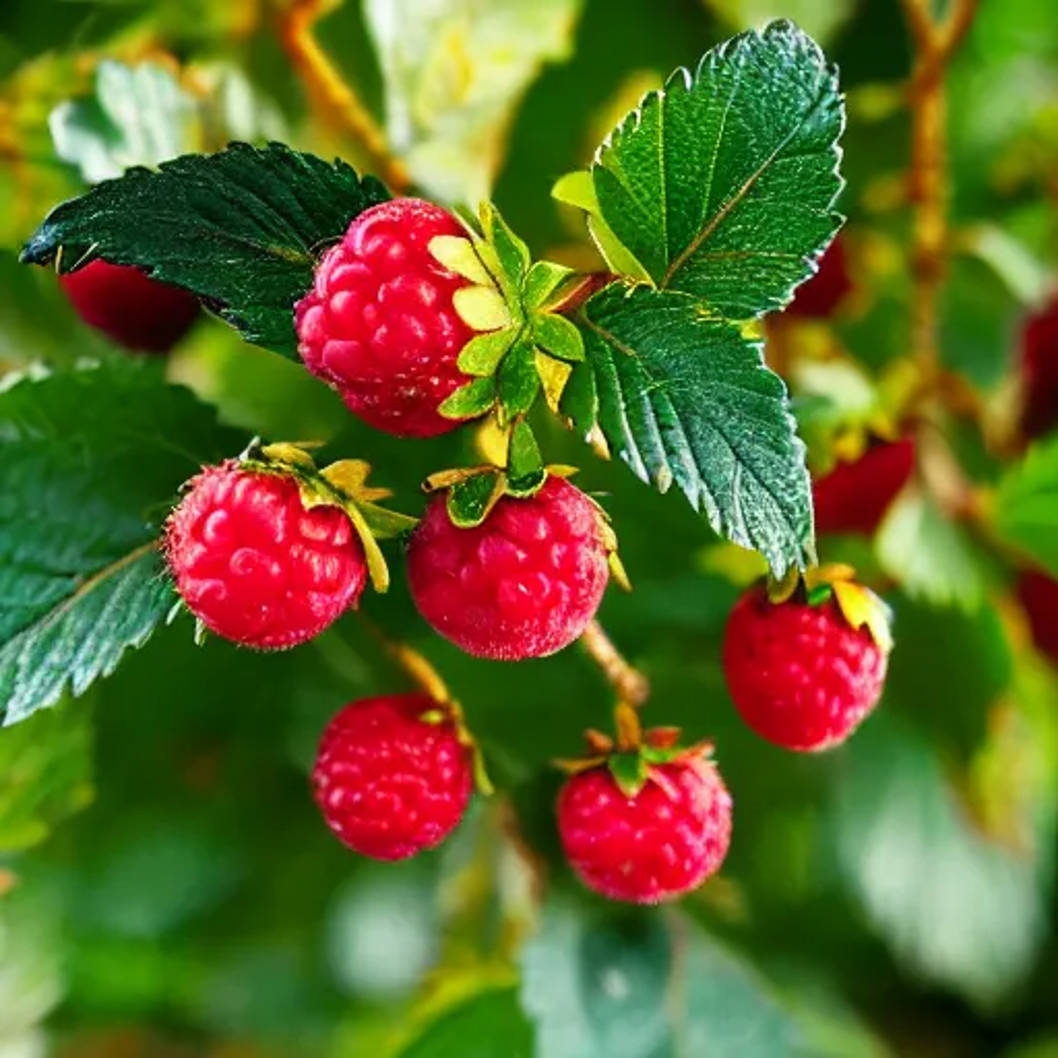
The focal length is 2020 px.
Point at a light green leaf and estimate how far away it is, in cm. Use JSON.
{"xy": [730, 172], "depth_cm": 17.7}
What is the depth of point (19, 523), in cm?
20.6
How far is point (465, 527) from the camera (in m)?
0.176
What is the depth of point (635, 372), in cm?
17.1
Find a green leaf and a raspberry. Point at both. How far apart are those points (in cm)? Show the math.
Green leaf: pixel (218, 230), depth ≈ 18.0 cm
Raspberry: pixel (387, 319), depth ≈ 16.9 cm
Offset in the image plane ≈ 1.8 cm
Depth offset = 18.0 − 16.9 = 1.1 cm
Total distance = √(offset in the image plane² + depth offset²) = √(1.8² + 1.1²) = 2.1 cm
